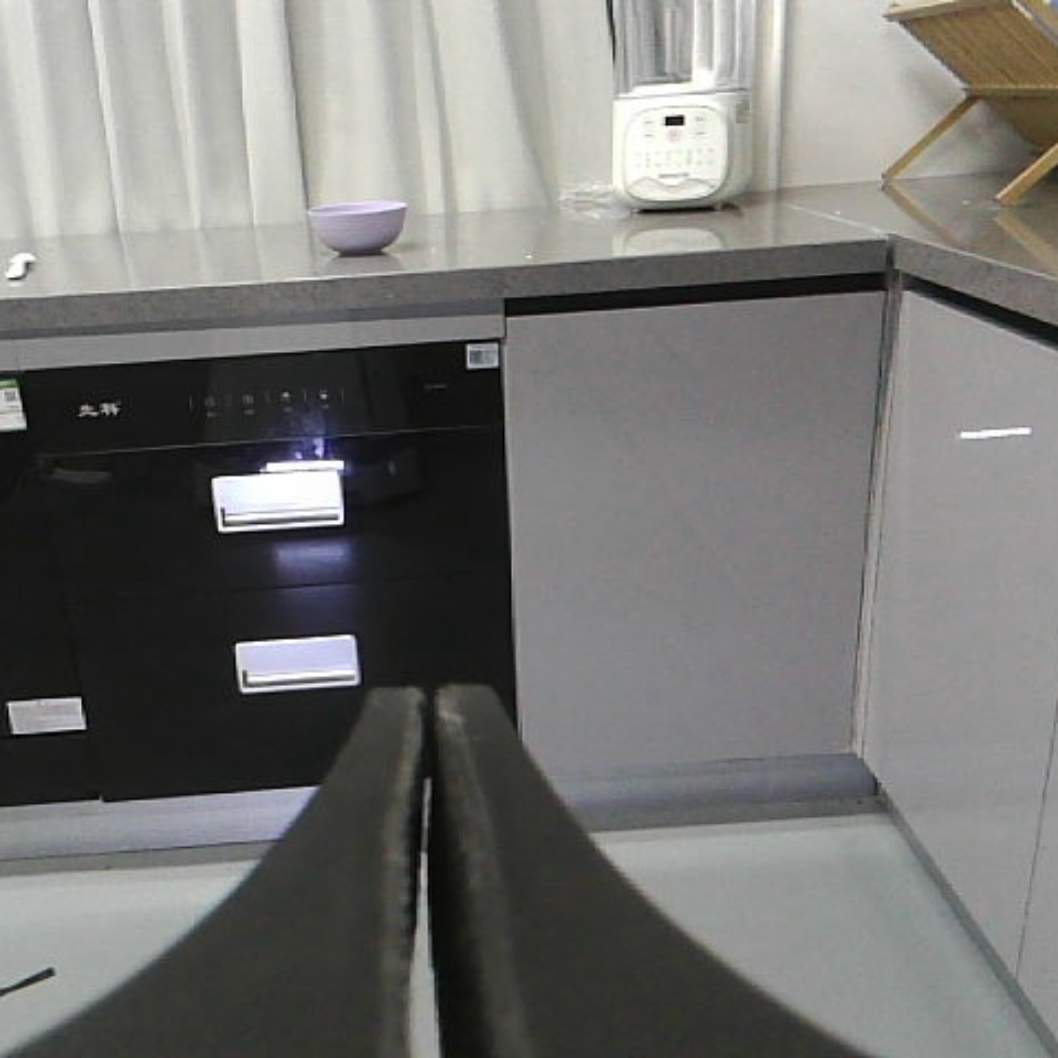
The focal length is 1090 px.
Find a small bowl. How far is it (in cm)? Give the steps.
Location: (360, 223)
Edge pixels: (314, 229), (402, 229)
Size in pixels = 402 - 314 = 88 px
True size ≈ 11.3 cm
Distance from the camera = focal length · true size / size in pixels = 1090 · 11.3 / 88 = 140.0 cm
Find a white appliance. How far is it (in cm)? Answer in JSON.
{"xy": [684, 146], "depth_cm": 157.9}
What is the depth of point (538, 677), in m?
1.49
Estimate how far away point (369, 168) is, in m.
1.85
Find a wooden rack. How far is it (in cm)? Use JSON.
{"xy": [1030, 76], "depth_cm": 149.7}
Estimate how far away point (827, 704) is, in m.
1.51
